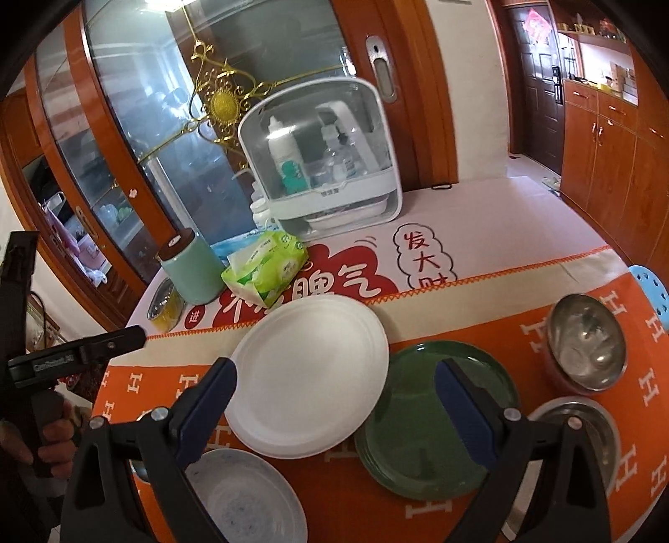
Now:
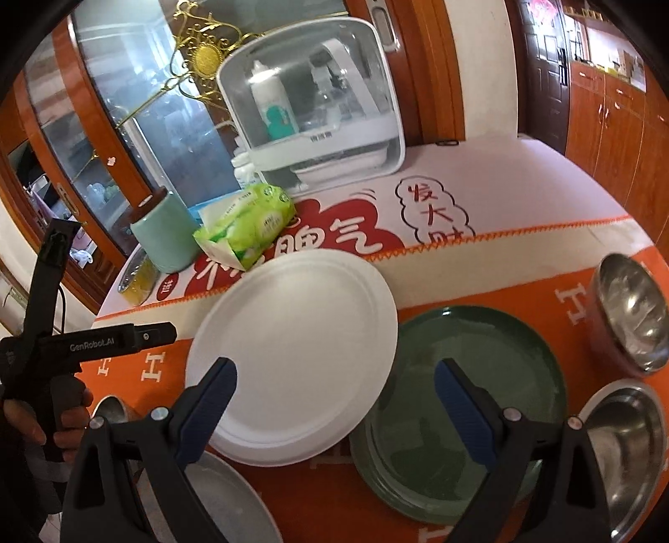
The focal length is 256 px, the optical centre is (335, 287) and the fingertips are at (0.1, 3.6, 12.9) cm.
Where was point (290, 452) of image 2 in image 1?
[307, 448]
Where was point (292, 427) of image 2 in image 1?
[309, 429]
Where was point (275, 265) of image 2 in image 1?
[294, 307]
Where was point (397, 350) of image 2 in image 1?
[389, 375]
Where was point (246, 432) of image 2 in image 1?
[272, 434]
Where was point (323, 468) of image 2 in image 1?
[334, 460]
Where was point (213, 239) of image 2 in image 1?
[241, 281]
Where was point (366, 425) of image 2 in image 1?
[367, 429]
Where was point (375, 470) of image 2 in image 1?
[375, 461]
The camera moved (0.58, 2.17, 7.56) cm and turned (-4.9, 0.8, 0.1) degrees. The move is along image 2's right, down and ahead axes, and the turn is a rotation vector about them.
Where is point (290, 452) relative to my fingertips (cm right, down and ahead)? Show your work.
Match in image 1: (307, 448)
Lens distortion: too large to triangulate
Estimated depth ≈ 15.2 cm
Right of the camera ≈ -3.2 cm
Down from the camera ≈ 11.7 cm
From the fingertips = (right, down, depth) - fingertips = (-3.2, 11.7, 15.2) - (0.1, 3.6, 12.9) = (-3.3, 8.1, 2.3) cm
If I closed now, would that point be between the fingertips? no
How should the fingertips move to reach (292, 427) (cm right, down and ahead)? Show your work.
Match in image 1: (309, 429)
Lens distortion: too large to triangulate
Estimated depth ≈ 18.1 cm
Right of the camera ≈ -3.5 cm
Down from the camera ≈ 11.2 cm
From the fingertips = (right, down, depth) - fingertips = (-3.5, 11.2, 18.1) - (0.1, 3.6, 12.9) = (-3.6, 7.6, 5.2) cm
If I closed now, would that point be between the fingertips? no
